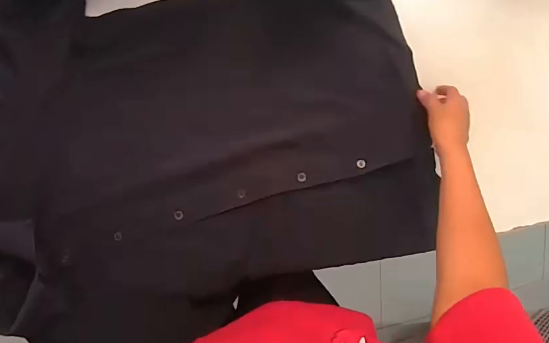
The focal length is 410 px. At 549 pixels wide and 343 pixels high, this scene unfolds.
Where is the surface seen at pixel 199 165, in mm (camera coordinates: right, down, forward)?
(-97, -7, 526)

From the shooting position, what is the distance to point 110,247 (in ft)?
1.606

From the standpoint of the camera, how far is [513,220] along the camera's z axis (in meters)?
0.616

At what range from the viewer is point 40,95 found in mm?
460

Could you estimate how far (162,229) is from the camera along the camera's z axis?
509mm

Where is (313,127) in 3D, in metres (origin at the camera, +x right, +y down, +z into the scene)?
(0.053, -0.060, 0.548)

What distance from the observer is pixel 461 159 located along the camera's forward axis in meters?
0.443

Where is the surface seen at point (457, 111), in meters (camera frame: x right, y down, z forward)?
(0.247, -0.080, 0.505)

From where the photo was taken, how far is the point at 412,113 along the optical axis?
566 millimetres

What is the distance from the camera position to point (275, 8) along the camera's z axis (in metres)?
0.531

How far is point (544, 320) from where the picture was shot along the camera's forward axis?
132.5cm

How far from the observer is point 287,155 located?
54.6cm
